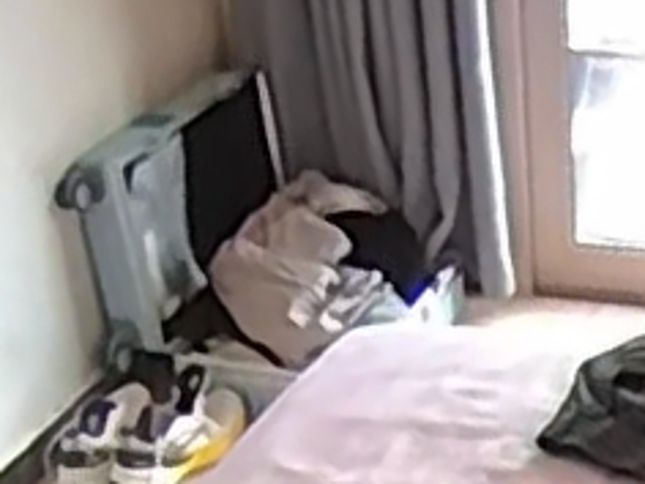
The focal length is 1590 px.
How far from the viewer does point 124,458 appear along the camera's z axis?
2.495 meters

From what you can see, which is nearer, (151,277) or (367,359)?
(367,359)

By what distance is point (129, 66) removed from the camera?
2.795m

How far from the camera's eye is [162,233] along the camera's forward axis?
266.4 centimetres

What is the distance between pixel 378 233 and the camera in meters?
2.817

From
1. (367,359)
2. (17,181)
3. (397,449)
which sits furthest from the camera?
(17,181)

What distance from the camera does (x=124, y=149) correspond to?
8.621ft

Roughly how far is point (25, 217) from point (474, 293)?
2.647 feet

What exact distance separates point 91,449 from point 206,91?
64.6 cm

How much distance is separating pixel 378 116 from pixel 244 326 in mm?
450

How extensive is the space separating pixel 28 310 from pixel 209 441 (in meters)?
0.349

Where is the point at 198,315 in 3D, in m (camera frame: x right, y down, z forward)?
(-0.208, 0.124, 2.686)

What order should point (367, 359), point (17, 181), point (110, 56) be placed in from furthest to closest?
point (110, 56), point (17, 181), point (367, 359)

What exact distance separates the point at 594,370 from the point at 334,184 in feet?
3.711

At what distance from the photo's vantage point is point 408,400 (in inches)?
72.30

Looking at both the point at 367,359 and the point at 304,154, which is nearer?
the point at 367,359

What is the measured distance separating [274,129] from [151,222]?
0.315 m

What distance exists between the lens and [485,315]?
2.817 m

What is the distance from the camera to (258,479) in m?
1.705

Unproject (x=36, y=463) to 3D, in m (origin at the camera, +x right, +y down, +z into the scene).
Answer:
(-0.450, 0.350, 2.534)

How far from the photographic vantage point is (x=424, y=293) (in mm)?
2722

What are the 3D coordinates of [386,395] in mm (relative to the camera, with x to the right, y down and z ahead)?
(75, 179, 1852)
